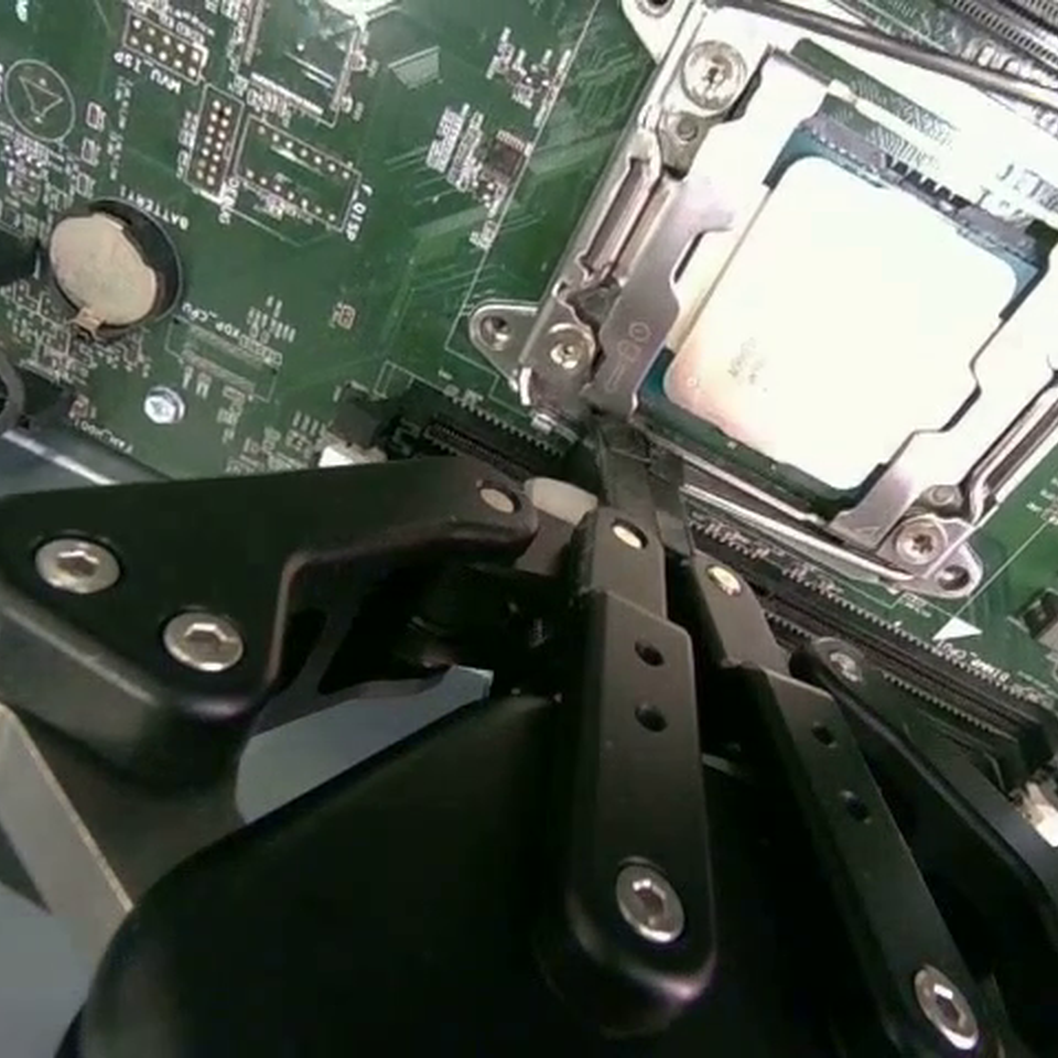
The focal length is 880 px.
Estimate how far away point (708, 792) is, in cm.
8.8
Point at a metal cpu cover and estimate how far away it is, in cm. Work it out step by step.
Pixel: (816, 287)
Opposite edges: (750, 521), (971, 92)
Span in the image = sqrt((971 - 750)^2 + (521 - 92)^2) = 483 px
True span: about 7.3 cm
Distance = focal length * true span / span in the image = 880 * 7.3 / 483 = 13.3 cm
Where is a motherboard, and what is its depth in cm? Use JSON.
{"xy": [311, 214], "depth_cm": 14.6}
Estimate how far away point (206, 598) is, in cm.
7.4
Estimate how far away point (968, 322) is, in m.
0.130
